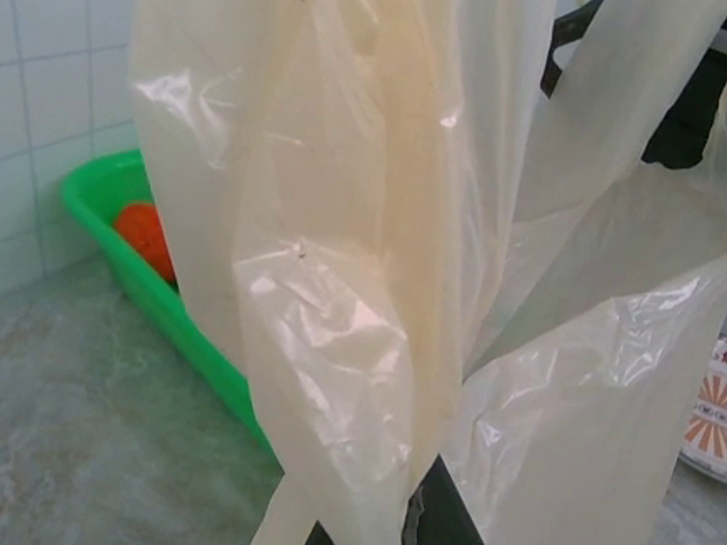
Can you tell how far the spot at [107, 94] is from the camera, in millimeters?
Looks like 599 mm.

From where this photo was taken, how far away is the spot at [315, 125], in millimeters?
About 91 mm.

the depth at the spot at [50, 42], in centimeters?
Roughly 53.3 cm.

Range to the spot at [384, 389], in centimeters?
The camera is 8.4 cm from the spot at [384, 389].

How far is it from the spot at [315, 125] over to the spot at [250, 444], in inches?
They're about 17.0 in apart.

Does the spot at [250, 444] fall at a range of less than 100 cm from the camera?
Yep

